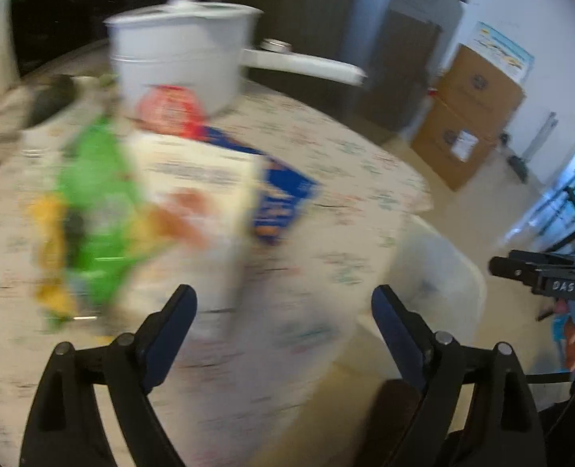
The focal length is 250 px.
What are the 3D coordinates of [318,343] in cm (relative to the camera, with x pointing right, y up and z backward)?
(2.7, -9.6, -19.7)

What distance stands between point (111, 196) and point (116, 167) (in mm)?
26

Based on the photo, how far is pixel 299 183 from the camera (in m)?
0.262

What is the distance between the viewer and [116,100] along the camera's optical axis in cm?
34.2

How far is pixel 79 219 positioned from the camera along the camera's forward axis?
14.2 cm

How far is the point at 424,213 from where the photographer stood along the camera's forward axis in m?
0.791

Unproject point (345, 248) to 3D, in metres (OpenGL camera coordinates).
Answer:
(0.062, -0.016, -0.257)

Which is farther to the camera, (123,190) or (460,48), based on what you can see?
(460,48)

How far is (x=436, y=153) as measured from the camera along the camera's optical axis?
3.092 feet

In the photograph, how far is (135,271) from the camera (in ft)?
0.569

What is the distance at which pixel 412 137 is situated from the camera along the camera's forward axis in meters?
1.074

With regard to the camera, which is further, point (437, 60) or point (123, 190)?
point (437, 60)

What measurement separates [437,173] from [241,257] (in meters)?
1.095

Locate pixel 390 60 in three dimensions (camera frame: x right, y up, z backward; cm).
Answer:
(26.0, 42.6, -46.1)

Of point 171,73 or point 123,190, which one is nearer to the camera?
point 123,190

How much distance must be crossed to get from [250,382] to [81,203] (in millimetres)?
213

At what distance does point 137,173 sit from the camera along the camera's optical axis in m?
0.162

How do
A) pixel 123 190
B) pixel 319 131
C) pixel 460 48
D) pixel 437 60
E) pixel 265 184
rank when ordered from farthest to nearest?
pixel 437 60
pixel 460 48
pixel 319 131
pixel 265 184
pixel 123 190

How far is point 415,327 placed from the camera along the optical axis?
0.249 feet

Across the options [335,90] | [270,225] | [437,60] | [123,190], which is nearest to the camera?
[123,190]

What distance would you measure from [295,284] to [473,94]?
1067mm

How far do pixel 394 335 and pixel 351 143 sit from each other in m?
0.352

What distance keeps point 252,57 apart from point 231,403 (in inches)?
17.53
